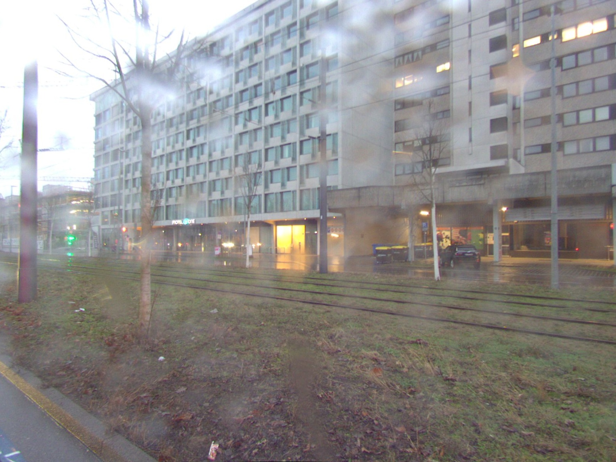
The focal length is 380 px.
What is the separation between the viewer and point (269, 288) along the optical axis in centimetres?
1123

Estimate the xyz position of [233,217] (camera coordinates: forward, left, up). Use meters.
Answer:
(51.59, 10.09, 1.73)

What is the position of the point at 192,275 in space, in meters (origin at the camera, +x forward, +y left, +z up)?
(15.57, 4.77, -1.79)

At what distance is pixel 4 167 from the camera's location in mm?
12345

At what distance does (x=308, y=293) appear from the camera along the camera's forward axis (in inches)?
400

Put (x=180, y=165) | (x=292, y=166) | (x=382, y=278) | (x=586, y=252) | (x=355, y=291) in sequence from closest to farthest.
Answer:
(x=355, y=291)
(x=382, y=278)
(x=586, y=252)
(x=292, y=166)
(x=180, y=165)

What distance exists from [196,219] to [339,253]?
2310 centimetres

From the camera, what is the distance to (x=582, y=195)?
32434 millimetres

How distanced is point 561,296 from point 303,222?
3761 cm

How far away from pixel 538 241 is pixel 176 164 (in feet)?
169

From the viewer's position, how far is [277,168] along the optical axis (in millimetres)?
46743

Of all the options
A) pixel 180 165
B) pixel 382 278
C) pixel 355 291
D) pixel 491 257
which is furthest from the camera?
pixel 180 165

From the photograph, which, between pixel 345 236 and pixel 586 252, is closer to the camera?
pixel 586 252

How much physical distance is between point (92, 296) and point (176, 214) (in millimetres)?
53853

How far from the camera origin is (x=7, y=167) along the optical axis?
1228 centimetres

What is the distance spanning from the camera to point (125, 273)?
53.4 feet

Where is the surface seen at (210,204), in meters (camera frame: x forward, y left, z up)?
(55.45, 14.34, 3.76)

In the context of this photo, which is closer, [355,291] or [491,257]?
[355,291]

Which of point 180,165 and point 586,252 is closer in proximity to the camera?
point 586,252

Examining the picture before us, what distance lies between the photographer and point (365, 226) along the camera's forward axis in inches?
1739

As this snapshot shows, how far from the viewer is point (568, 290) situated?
37.5 ft

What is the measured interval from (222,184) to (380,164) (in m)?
21.9

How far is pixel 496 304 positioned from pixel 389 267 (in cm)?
2091
